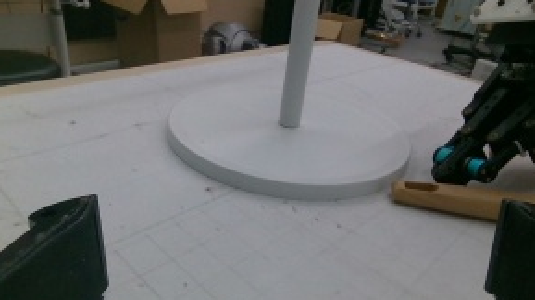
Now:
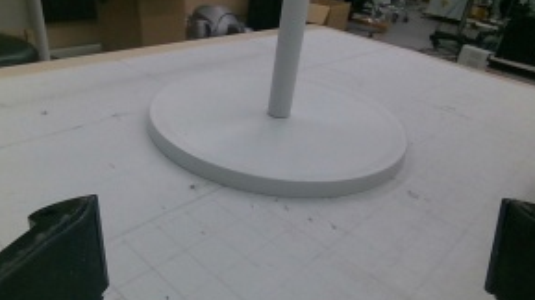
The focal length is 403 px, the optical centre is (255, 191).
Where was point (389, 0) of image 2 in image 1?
[402, 16]
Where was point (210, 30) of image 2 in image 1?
[224, 46]
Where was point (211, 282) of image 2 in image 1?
[225, 272]
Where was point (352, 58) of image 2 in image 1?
[361, 72]
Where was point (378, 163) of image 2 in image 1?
[382, 169]
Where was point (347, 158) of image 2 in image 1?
[352, 164]
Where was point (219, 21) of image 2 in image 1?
[233, 37]
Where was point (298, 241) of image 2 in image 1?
[305, 238]
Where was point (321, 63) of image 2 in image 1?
[331, 77]
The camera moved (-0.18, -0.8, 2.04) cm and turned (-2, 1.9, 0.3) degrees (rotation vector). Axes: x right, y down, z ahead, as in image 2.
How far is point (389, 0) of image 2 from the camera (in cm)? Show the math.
In image 1: (402, 16)
Lens distortion: small
With the camera's turn undone = (402, 16) rotated by (2, -1.9, -0.3) degrees = (388, 0)
Disparity in x = 388 - 389 = -1 px, too small to triangulate
Depth ≈ 357.6 cm
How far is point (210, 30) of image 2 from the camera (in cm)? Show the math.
In image 1: (224, 46)
Lens distortion: small
With the camera's turn undone = (224, 46) rotated by (2, -1.9, -0.3) degrees = (209, 30)
Disparity in x = 209 - 210 = -1 px, too small to triangulate
Depth ≈ 243.4 cm
